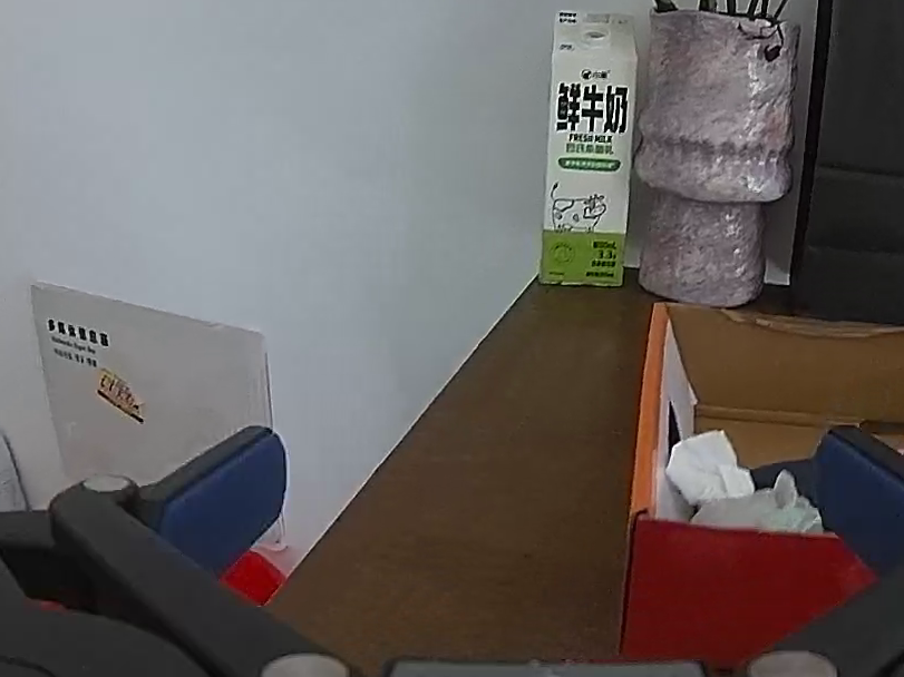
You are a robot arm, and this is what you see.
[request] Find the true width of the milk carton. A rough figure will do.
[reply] 7 cm
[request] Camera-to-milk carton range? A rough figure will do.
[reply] 69 cm
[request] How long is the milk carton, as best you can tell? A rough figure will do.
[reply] 23 cm
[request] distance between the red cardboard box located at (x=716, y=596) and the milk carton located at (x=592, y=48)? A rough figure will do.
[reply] 50 cm
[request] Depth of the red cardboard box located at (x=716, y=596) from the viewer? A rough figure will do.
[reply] 27 cm
